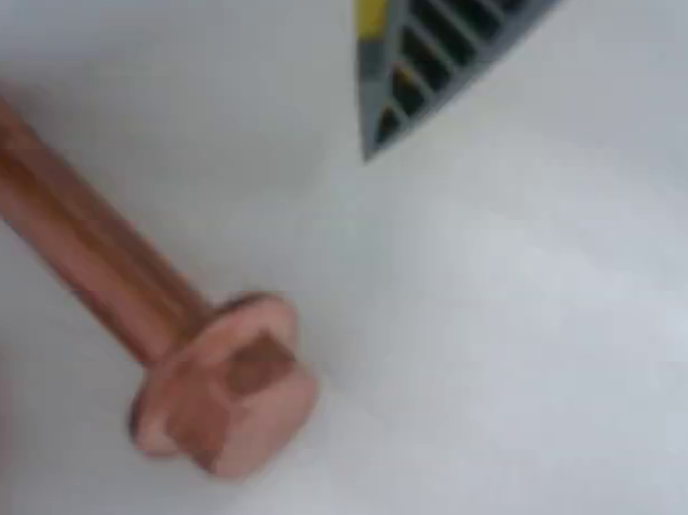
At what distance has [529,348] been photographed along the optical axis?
14.4 centimetres

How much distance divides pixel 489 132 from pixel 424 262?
3.7 centimetres

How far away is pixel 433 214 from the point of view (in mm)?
132

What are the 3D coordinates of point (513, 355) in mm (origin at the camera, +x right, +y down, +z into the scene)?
(48, 28, 144)

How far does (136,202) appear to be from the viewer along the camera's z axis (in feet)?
0.40

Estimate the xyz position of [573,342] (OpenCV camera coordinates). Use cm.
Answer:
(6.5, 2.4, 14.5)

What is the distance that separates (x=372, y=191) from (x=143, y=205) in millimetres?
57

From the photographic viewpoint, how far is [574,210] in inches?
5.36

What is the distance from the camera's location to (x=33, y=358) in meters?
0.13

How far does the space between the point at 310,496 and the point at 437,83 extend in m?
0.12

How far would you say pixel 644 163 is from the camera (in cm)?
13.5

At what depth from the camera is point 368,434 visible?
144 mm

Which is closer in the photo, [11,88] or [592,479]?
[11,88]

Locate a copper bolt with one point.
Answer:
(158,322)

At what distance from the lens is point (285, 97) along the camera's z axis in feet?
0.40
